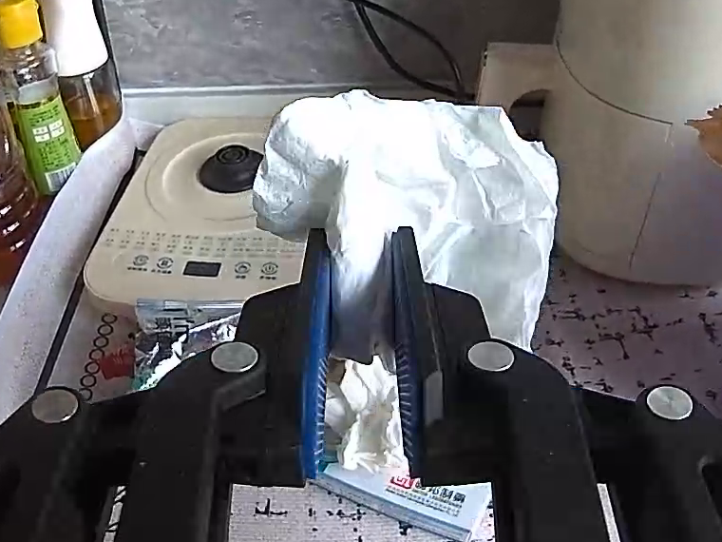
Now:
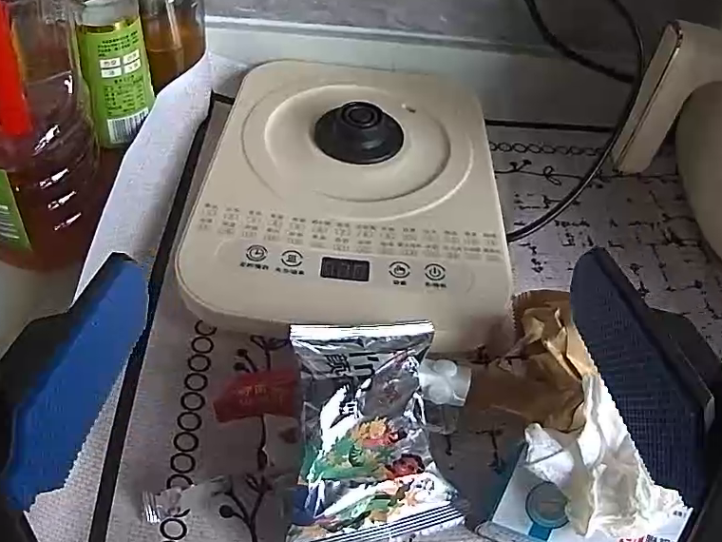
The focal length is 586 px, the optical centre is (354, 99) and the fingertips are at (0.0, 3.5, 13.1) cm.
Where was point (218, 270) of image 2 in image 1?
[111, 273]
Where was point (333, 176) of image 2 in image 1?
[208, 203]
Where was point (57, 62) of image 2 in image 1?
out of view
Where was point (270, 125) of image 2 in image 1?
[168, 169]
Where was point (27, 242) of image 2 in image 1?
out of view
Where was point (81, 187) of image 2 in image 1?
[23, 220]
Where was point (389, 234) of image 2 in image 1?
[240, 242]
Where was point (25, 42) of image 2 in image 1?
out of view
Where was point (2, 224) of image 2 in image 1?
out of view
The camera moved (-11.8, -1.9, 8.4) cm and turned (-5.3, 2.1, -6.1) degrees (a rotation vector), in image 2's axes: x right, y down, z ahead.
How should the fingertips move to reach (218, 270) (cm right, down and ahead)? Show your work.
In image 1: (111, 273)
Lens distortion: too large to triangulate
Depth by eye ~ 27.2 cm
Right of the camera ~ -6.7 cm
Down from the camera ~ 8.3 cm
Offset = (right, down, depth) - fingertips = (-6.7, 8.3, 27.2) - (0.0, 3.5, 13.1) = (-6.7, 4.8, 14.1) cm
If I closed now, would that point be between the fingertips? no
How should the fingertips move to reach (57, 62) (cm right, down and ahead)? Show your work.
In image 1: out of view, so can't triangulate
Depth by eye ~ 25.4 cm
Right of the camera ~ -14.2 cm
Down from the camera ~ -1.8 cm
Offset = (right, down, depth) - fingertips = (-14.2, -1.8, 25.4) - (0.0, 3.5, 13.1) = (-14.2, -5.3, 12.3) cm
If I closed now, would that point be between the fingertips? no
